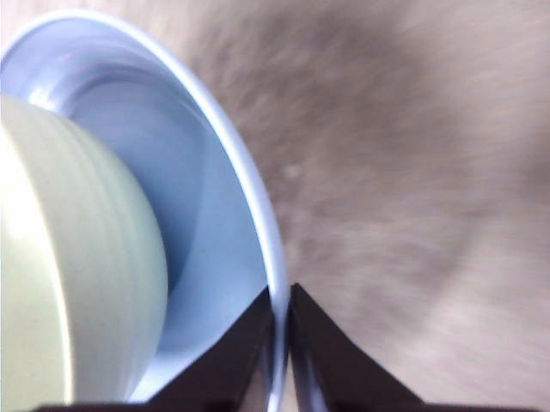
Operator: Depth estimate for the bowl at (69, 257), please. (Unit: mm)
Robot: 106 millimeters.
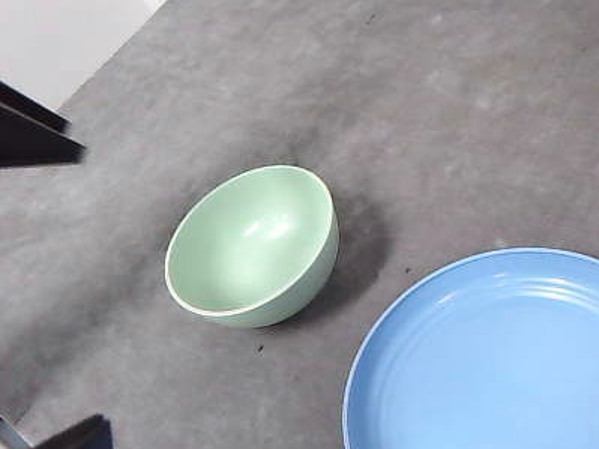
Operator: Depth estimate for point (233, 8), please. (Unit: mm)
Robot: 826 millimeters.
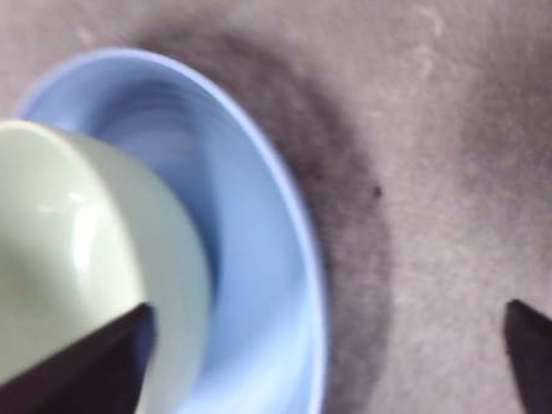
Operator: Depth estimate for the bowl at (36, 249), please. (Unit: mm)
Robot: 269 millimeters.
